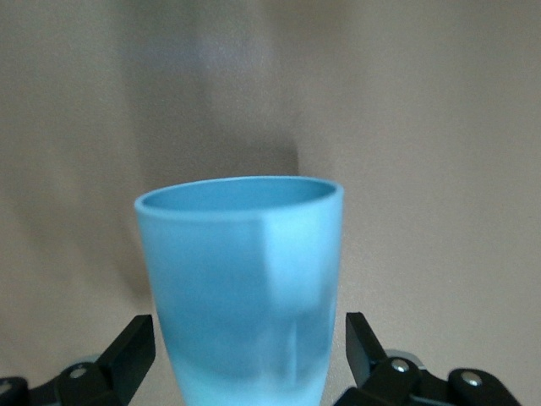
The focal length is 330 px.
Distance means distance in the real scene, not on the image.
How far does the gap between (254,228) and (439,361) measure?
16.5 centimetres

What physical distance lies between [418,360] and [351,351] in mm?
66

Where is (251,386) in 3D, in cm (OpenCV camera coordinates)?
(-0.8, 6.5, 11.7)

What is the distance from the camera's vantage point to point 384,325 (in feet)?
0.62

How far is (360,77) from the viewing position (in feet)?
0.57

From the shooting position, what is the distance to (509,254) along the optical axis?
0.19 meters

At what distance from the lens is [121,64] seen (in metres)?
0.16

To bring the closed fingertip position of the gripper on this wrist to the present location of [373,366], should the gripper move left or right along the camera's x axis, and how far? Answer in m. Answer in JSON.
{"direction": "right", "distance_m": 0.046}

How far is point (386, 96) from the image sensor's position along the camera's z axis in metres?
0.17

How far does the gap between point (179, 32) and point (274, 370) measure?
0.16m

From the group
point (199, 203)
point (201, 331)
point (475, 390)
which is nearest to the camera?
point (475, 390)

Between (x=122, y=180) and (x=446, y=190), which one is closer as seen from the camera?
(x=122, y=180)

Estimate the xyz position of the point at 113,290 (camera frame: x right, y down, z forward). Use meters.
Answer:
(-0.081, 0.044, 0.167)

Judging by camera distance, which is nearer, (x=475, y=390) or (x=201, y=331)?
(x=475, y=390)

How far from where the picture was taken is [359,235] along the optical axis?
18.2 centimetres

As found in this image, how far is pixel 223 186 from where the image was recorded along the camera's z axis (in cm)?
15.9

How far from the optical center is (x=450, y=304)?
191 millimetres

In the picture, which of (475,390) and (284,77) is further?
(284,77)

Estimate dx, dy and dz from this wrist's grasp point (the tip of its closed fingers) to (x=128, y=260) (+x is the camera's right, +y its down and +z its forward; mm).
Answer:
(-64, -31, 4)

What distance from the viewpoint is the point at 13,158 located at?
0.15 metres

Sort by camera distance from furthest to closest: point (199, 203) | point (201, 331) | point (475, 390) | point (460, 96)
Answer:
point (460, 96), point (199, 203), point (201, 331), point (475, 390)

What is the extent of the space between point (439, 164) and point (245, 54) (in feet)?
0.40

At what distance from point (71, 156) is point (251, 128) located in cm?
8.9

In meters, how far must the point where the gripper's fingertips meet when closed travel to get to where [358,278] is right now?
0.07

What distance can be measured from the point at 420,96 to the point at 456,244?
87mm

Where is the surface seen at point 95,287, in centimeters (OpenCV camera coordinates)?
(-9.0, 4.2, 16.5)

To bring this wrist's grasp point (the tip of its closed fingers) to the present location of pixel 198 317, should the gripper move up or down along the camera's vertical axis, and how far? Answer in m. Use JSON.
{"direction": "up", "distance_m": 0.021}
